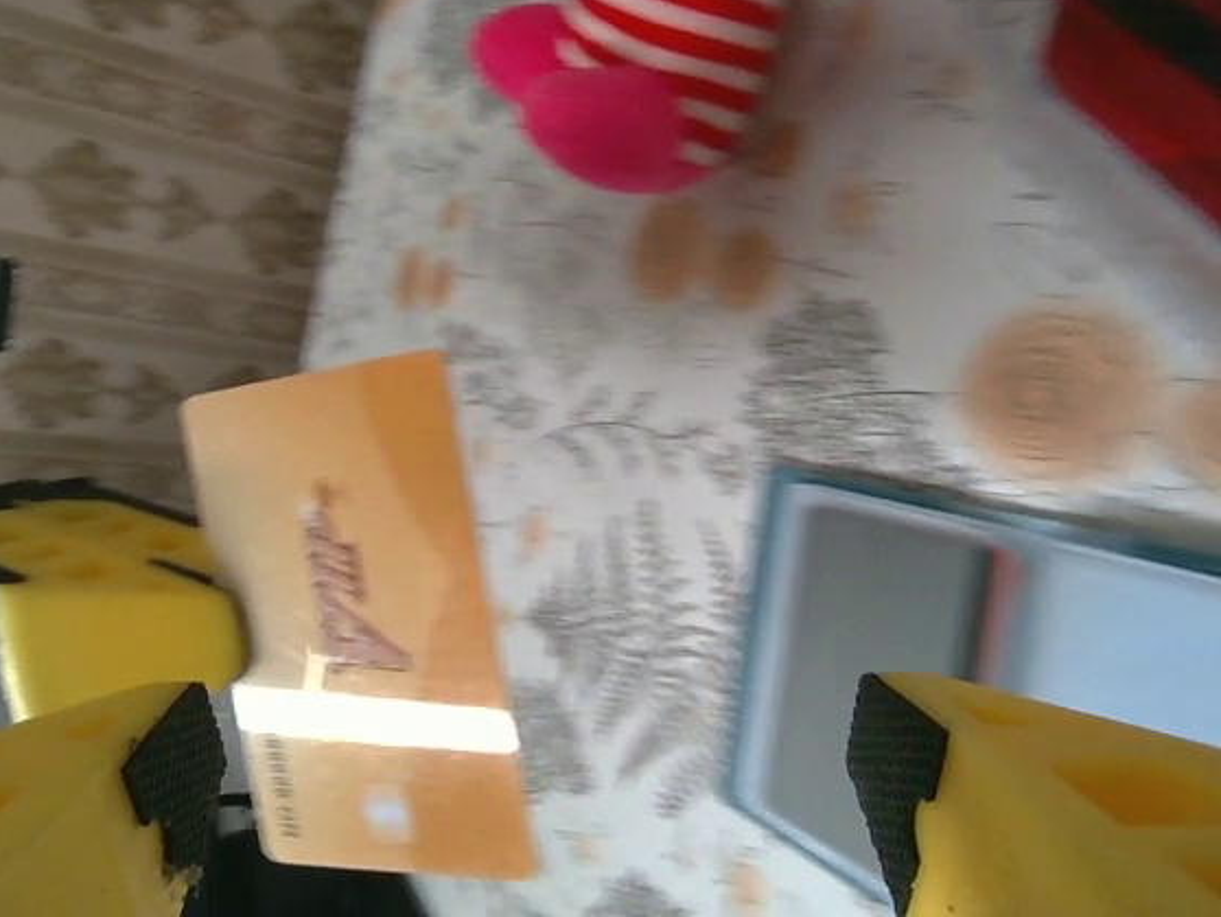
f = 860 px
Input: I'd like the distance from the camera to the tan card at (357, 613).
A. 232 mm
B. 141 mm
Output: B.
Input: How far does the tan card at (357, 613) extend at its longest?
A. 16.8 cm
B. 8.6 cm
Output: B.
